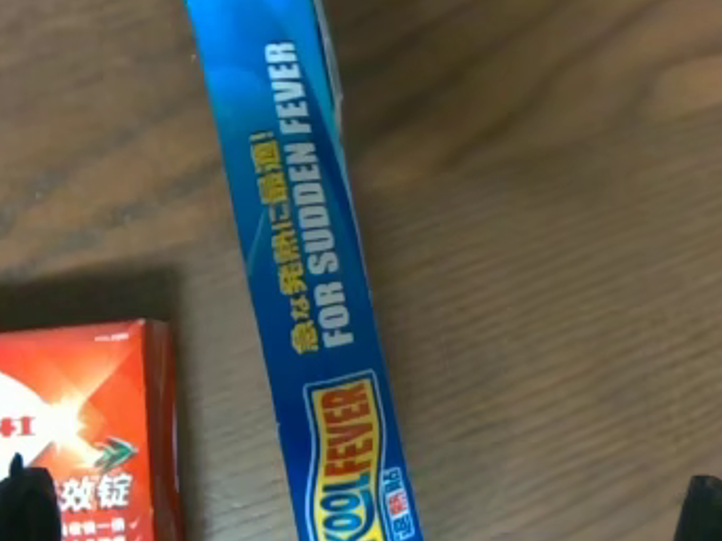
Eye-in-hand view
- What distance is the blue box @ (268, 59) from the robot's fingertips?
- Looks like 8.5 cm.
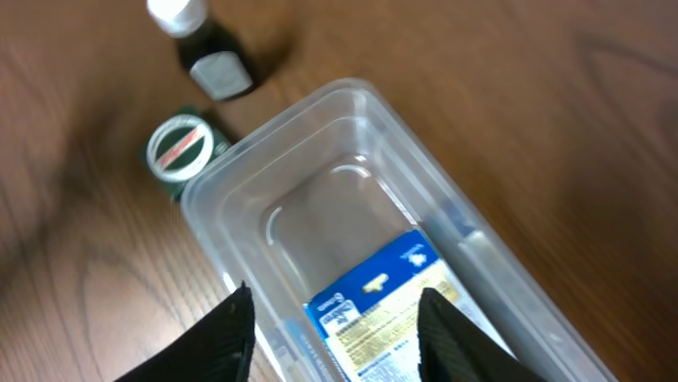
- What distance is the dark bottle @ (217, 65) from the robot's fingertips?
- Looks like 23.4 cm.
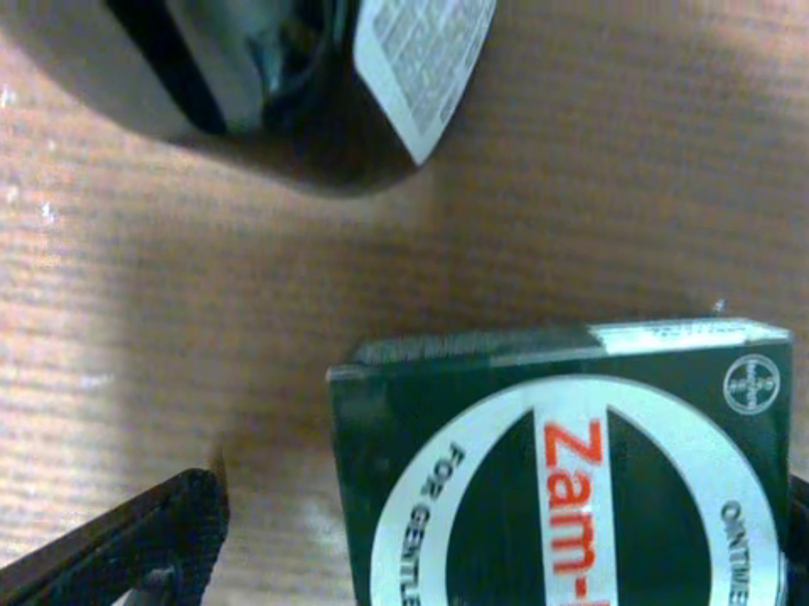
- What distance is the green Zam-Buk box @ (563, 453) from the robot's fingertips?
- Looks like 3.1 cm.
